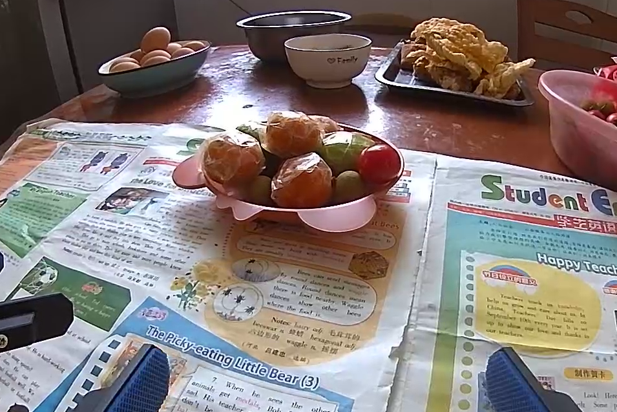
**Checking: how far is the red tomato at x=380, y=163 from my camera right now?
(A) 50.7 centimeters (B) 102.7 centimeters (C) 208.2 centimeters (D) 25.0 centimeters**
D

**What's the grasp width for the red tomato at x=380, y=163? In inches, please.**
1.1 inches.

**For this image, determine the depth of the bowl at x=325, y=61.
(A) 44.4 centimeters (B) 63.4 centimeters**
A

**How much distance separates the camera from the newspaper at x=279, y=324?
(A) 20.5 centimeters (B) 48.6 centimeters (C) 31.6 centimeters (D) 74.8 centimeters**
A

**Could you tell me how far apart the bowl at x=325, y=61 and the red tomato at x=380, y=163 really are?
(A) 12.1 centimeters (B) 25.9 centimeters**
B

